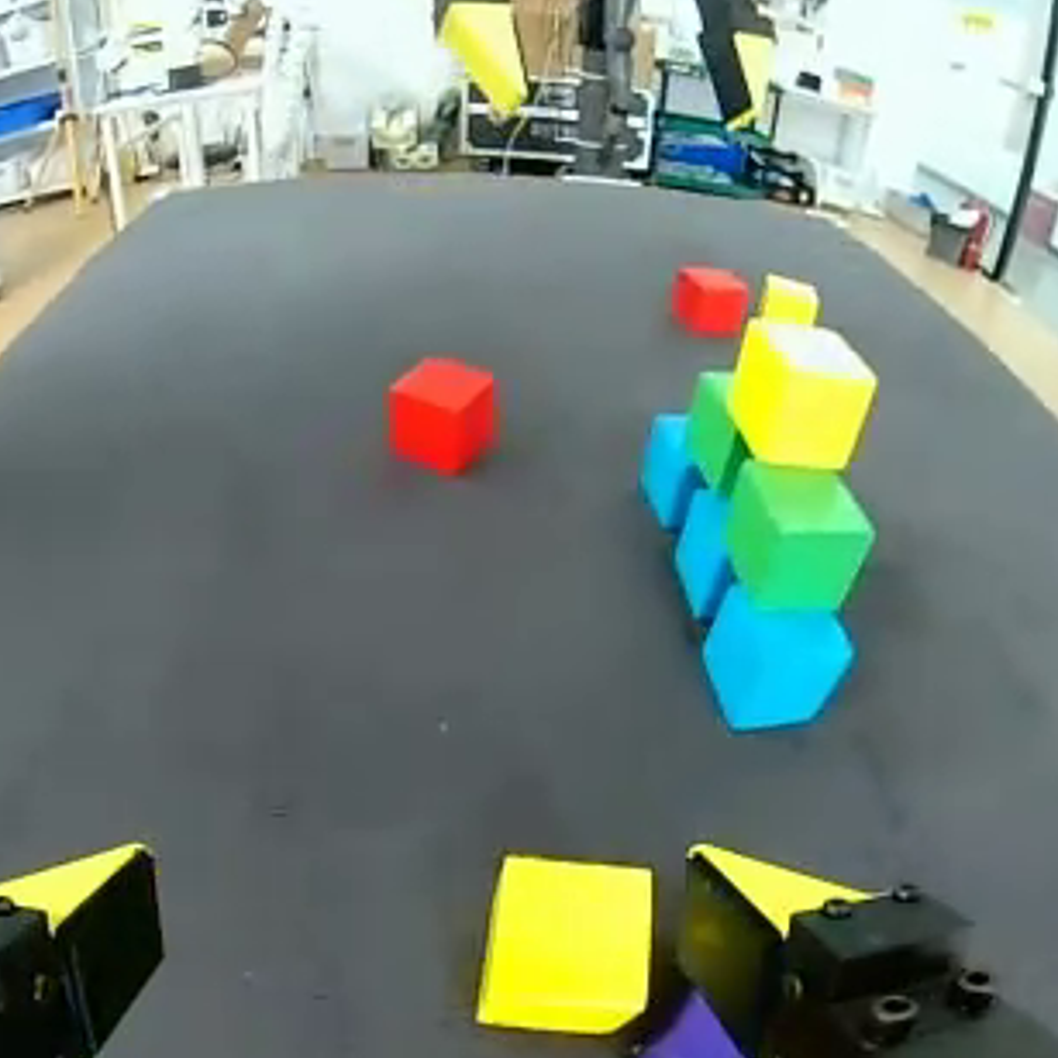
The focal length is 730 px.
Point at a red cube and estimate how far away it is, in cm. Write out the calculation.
Position in the image: (442, 404)
Edges: (391, 416), (497, 416)
Size in the image = 497 − 391 = 106 px
Real size ≈ 4.0 cm
Depth = focal length × real size / size in the image = 730 × 4.0 / 106 = 27.5 cm
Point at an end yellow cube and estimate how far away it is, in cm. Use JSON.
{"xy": [787, 301], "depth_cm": 35.8}
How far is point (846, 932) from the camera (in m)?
0.06
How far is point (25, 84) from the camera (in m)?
2.78
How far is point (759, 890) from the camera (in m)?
0.08
